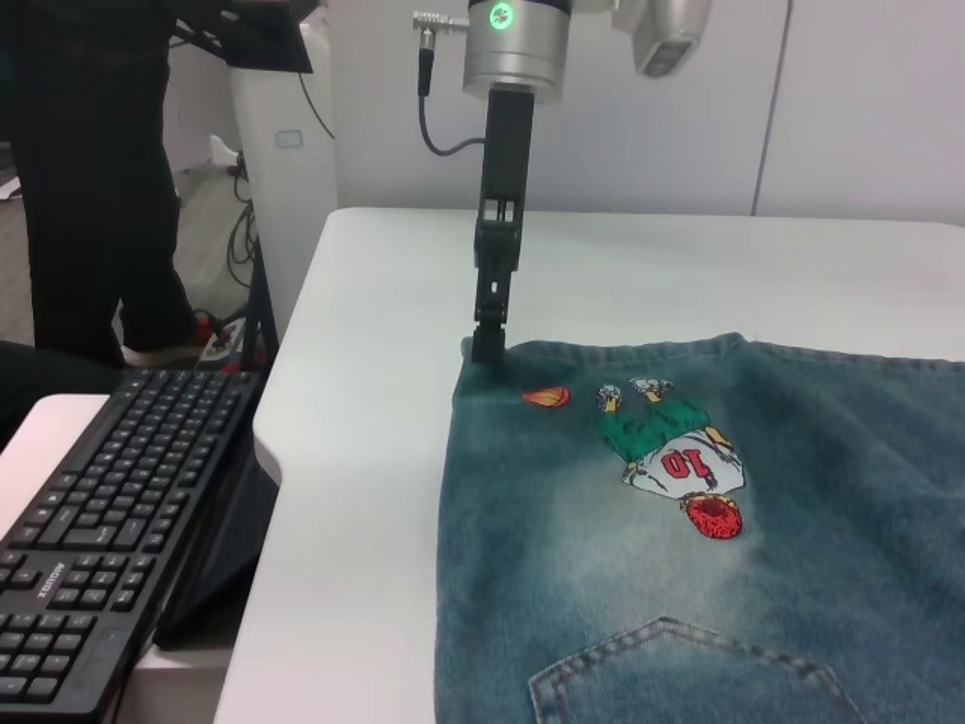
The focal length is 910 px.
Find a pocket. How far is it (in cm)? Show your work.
Location: (668, 670)
Endpoints: (545, 670), (830, 670)
Size in the image = 830 − 545 = 285 px
True size ≈ 11.8 cm
Distance from the camera = focal length × true size ÷ size in the image = 910 × 11.8 ÷ 285 = 37.7 cm
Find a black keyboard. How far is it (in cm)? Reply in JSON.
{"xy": [166, 441], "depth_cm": 77.7}
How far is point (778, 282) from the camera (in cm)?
71.2
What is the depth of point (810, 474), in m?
0.490
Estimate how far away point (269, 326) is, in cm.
175.6
